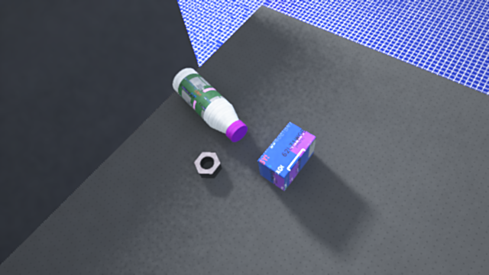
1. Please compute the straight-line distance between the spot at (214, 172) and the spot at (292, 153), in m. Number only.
0.111
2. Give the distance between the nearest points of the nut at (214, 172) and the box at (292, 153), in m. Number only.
0.055
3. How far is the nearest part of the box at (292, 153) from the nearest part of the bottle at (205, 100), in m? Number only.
0.052
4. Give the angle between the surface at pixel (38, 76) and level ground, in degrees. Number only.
90
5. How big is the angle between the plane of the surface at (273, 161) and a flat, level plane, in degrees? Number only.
0
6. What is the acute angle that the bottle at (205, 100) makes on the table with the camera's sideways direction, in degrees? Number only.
50
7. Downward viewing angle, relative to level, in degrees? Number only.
59
